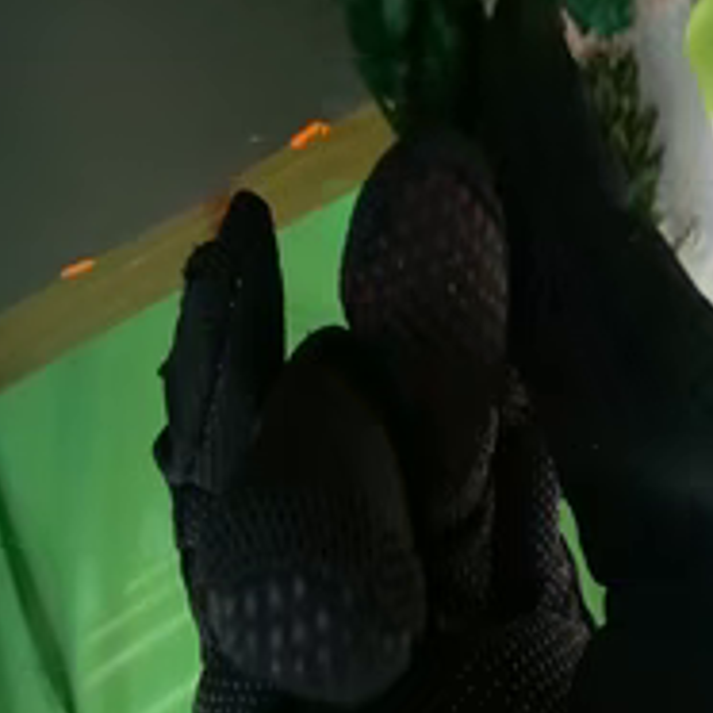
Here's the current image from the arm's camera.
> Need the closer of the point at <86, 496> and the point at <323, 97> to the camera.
The point at <323, 97>.
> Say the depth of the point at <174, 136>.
220 millimeters.
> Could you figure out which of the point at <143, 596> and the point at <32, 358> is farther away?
The point at <143, 596>.
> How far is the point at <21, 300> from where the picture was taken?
275 millimeters.
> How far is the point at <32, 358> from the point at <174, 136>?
228 millimeters.
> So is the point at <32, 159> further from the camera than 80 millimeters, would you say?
Yes.
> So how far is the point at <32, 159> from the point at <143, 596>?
1220 millimeters.
